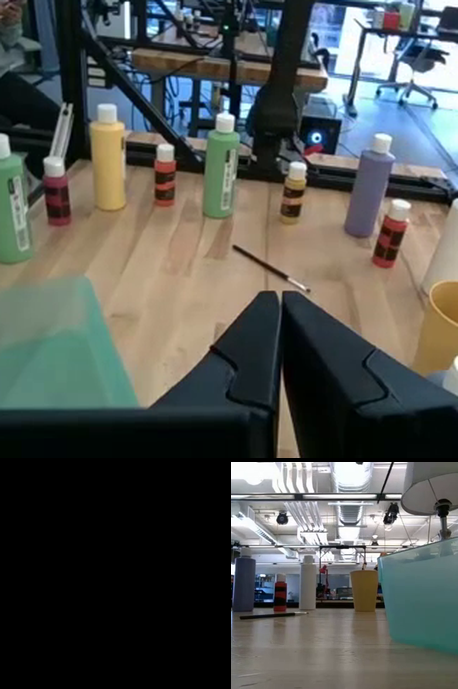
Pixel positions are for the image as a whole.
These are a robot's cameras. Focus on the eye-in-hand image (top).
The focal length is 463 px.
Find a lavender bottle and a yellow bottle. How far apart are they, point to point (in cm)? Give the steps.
Lavender bottle: pixel (372, 191), depth: about 70.5 cm
Yellow bottle: pixel (108, 159), depth: about 68.8 cm
Offset across the image: about 40.1 cm
Depth offset = 70.5 - 68.8 = 1.7 cm
Distance = sqrt(offset across the image^2 + depth offset^2) = sqrt(40.1^2 + 1.7^2) = 40.1 cm
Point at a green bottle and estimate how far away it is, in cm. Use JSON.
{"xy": [1, 197], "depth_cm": 54.9}
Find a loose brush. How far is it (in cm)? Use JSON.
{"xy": [269, 269], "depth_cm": 64.3}
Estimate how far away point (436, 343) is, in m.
0.45
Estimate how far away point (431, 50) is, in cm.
396.1
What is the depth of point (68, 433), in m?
0.04
